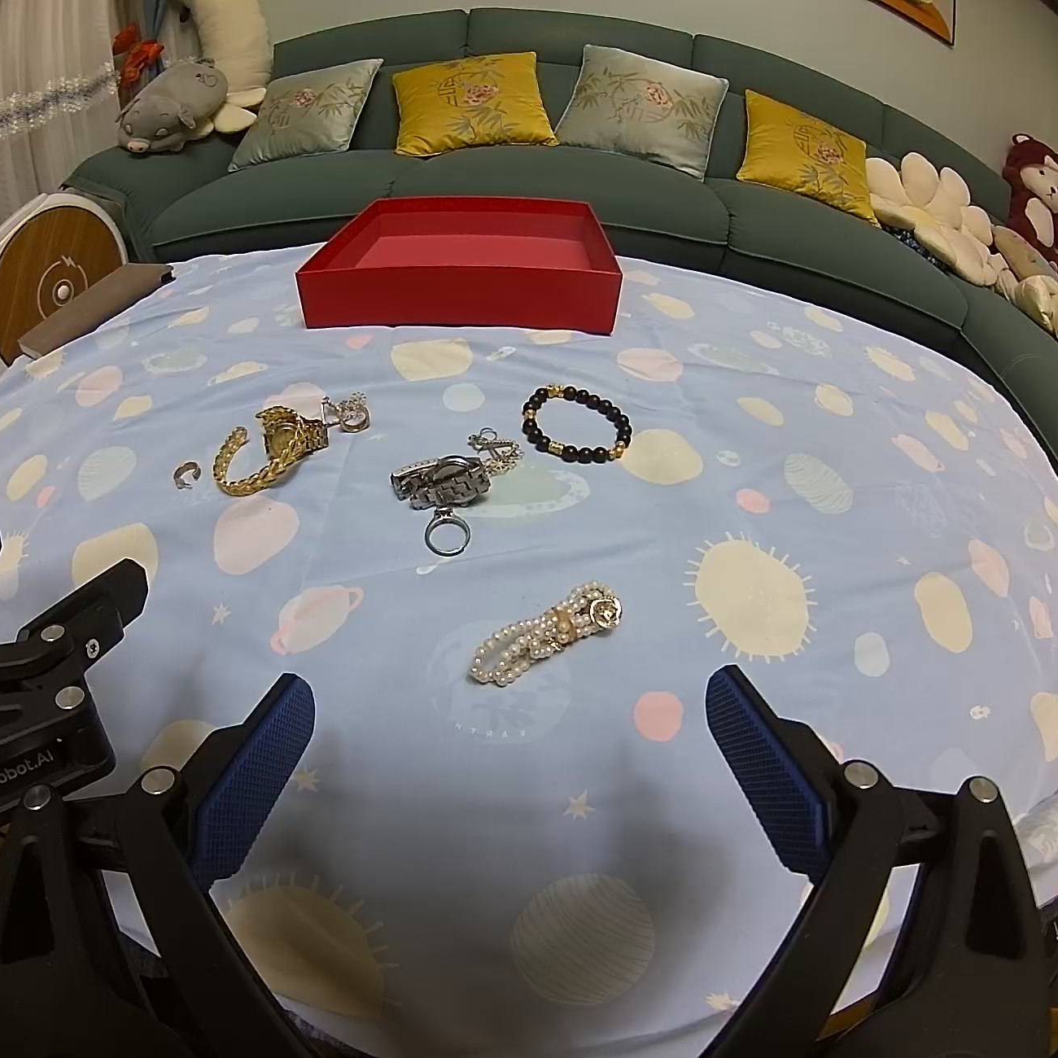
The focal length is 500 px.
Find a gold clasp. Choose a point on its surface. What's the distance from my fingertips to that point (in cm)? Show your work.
Where the fingertips would meet: at (510, 665), depth ≈ 12.9 cm
Gold clasp: at (551, 633), depth ≈ 18.4 cm
Forward = object depth − fingertip depth = 18.4 − 12.9 = 5.5 cm
Right of the fingertips ≈ 1.6 cm
Down from the fingertips ≈ 0.3 cm
Distance = √(forward² + right² + down²) = √(5.5² + 1.6² + 0.3²) = 5.7 cm
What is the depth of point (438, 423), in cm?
27.3
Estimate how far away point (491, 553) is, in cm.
21.5
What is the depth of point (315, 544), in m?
0.22
